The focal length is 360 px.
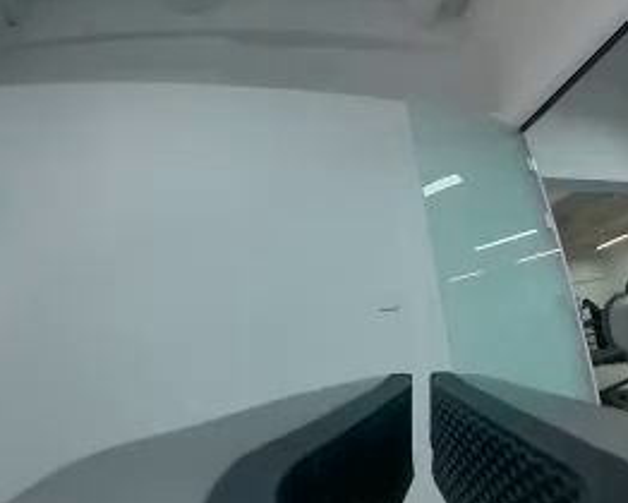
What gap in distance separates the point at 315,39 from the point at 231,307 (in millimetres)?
1506

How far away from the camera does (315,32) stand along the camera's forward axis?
1.854 meters

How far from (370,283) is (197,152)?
898 mm

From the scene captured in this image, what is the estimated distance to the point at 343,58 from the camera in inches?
72.81

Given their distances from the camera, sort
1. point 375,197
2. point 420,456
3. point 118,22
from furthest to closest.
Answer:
point 118,22
point 375,197
point 420,456

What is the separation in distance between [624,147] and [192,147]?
2.761 metres

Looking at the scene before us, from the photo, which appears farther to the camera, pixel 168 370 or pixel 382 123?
pixel 382 123

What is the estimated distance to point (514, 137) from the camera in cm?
169.0

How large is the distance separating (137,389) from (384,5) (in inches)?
94.63

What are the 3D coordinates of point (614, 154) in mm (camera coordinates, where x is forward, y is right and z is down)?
(1885, 2071, -651)

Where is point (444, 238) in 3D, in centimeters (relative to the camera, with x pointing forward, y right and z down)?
(152.0, 56.8, -5.1)

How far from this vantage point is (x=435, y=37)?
77.18 inches

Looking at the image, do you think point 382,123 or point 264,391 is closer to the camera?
point 264,391

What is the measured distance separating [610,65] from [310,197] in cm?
193.3

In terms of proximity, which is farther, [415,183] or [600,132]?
[600,132]

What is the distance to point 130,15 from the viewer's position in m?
1.773

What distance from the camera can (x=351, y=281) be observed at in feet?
4.762

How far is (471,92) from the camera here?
1844 mm

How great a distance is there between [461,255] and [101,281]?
145.9cm

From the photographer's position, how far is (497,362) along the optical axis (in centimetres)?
140.9

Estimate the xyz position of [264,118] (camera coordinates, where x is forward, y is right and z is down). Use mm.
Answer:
(1578, -235, -582)

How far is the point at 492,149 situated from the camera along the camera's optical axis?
1.655m

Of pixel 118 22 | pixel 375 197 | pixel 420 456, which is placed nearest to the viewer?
pixel 420 456
